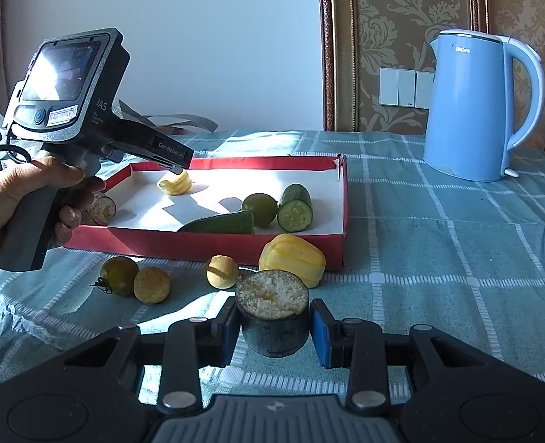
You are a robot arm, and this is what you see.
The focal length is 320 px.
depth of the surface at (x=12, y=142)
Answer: Maybe 174 mm.
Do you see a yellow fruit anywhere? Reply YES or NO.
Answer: YES.
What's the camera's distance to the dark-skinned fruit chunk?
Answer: Approximately 121 mm.
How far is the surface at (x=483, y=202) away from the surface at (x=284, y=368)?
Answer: About 347 mm.
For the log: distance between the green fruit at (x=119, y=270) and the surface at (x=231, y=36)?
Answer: roughly 732 mm
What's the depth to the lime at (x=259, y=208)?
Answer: The camera is 316 mm from the lime at (x=259, y=208).
